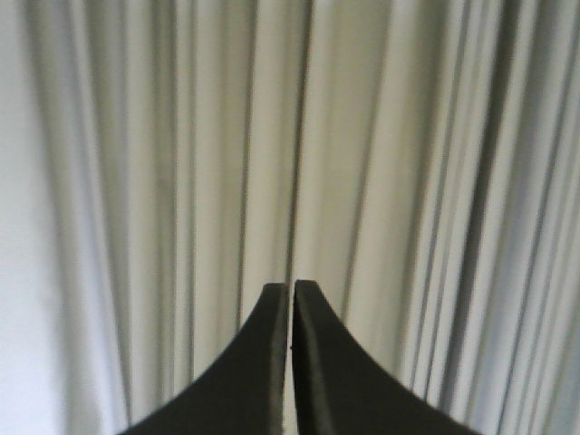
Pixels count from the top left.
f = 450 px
Query: What's the camera depth reading for the spot at (x=272, y=13) (centimetres)? A rough figure will do.
Result: approximately 88 cm
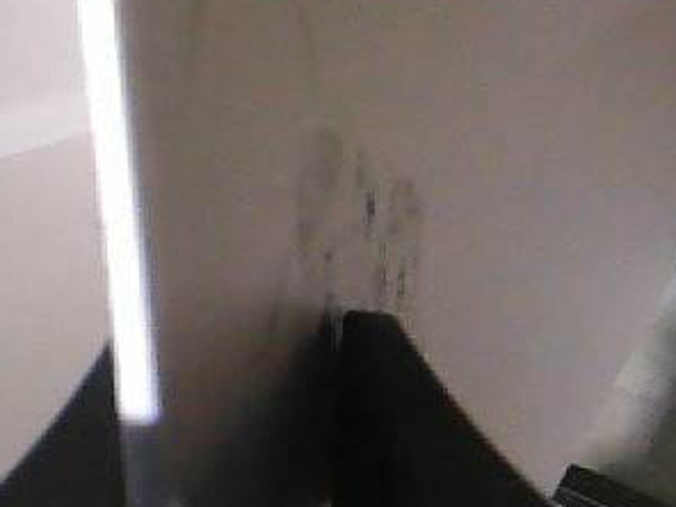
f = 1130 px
Query: What's the camera depth reading for the spot at (x=78, y=371) (centimetres)? A rough figure will do.
Result: approximately 37 cm
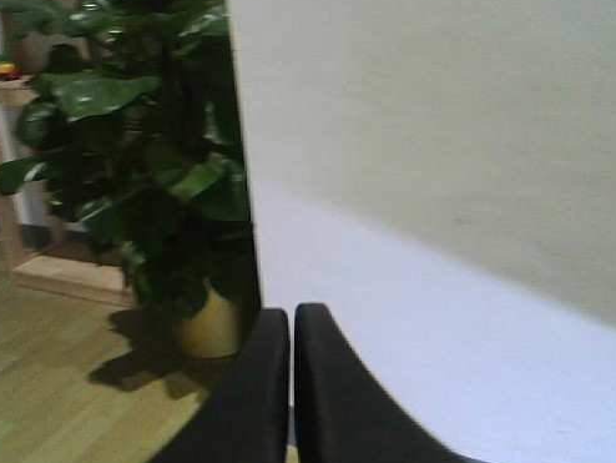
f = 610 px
Query: What's the camera depth reading for the spot at (x=591, y=204) (centimetres)? A rough figure will do.
Result: approximately 101 cm
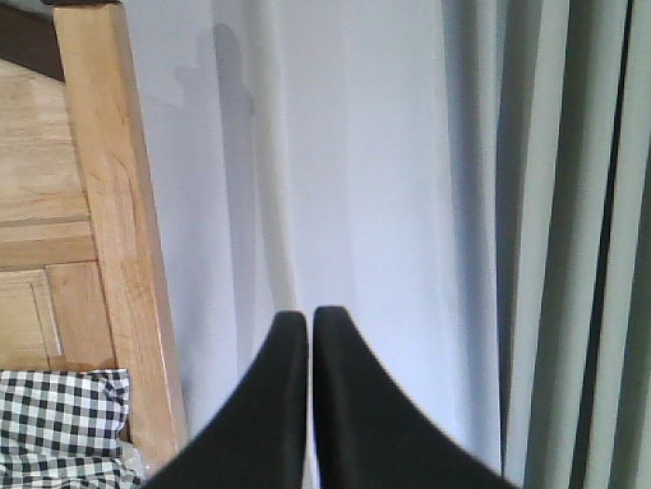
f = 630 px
Query: What's the camera depth reading for the spot at (x=206, y=262) (centimetres)? A rough figure will do.
Result: approximately 90 cm
